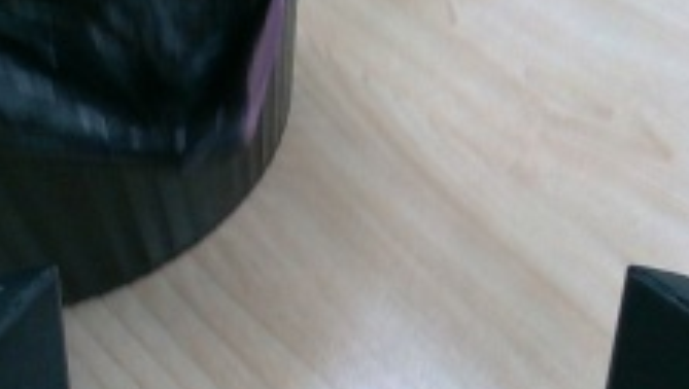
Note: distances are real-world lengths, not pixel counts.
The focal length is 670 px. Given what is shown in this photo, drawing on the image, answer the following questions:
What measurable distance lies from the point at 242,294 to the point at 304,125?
0.076 m

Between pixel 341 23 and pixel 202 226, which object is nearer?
pixel 202 226

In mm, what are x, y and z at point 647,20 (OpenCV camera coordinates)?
(124, -71, 300)

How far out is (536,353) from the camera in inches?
7.79

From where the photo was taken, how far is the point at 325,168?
0.786 feet

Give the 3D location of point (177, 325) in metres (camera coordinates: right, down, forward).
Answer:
(-0.051, 0.040, 0.197)

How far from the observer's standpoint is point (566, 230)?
227 millimetres

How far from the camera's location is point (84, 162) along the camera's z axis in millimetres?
152

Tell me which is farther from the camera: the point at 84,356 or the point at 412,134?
the point at 412,134

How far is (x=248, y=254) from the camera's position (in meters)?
0.214

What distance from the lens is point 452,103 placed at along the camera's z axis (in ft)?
0.864

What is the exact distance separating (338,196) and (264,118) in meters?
0.037

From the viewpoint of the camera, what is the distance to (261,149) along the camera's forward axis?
0.738 ft

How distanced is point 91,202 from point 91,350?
0.051 meters

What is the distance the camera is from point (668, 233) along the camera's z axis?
22.9cm

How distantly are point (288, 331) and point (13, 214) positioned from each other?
0.084 metres

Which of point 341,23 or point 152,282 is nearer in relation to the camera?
point 152,282

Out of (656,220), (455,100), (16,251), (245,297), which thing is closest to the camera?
(16,251)

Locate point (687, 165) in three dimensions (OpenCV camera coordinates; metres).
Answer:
(0.119, -0.009, 0.249)

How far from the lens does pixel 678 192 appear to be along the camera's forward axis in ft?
0.788

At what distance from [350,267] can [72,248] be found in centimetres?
8.5

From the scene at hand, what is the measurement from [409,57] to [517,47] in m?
0.044

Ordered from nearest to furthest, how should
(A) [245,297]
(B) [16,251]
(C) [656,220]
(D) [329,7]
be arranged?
(B) [16,251]
(A) [245,297]
(C) [656,220]
(D) [329,7]
